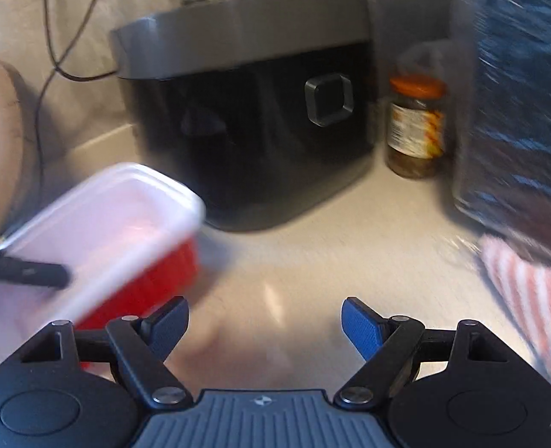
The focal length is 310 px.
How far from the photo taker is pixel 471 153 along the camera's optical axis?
0.806 feet

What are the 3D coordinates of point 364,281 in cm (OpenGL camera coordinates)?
(7.2, -4.6, -25.0)

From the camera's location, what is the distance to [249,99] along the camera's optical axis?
254 millimetres

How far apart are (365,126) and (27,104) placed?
1.773ft

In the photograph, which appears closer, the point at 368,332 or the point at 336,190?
the point at 368,332

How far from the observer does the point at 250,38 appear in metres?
0.221

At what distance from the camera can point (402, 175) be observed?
36.4 cm

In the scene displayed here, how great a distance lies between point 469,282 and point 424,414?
22.4 centimetres

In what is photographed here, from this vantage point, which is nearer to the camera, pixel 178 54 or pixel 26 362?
pixel 26 362

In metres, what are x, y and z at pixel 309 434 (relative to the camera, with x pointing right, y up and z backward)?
(0.006, -0.036, -0.047)

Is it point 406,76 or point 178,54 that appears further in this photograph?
point 406,76

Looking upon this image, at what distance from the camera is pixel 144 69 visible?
25.6cm

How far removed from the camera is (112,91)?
49.8 cm

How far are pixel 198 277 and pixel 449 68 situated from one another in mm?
380

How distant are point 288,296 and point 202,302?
7.0cm

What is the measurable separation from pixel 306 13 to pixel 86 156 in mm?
471

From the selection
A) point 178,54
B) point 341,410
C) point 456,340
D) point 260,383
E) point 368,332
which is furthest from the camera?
point 178,54

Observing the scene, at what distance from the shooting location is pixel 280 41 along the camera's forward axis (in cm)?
22.8

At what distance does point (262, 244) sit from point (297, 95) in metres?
0.139

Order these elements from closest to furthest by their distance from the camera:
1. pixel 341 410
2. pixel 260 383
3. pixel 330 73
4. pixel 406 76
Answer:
pixel 341 410 → pixel 260 383 → pixel 330 73 → pixel 406 76

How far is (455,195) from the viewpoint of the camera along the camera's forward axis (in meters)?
0.285

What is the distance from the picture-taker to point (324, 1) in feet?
0.745

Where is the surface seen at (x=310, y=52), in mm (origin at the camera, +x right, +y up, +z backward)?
(31, 146, -246)
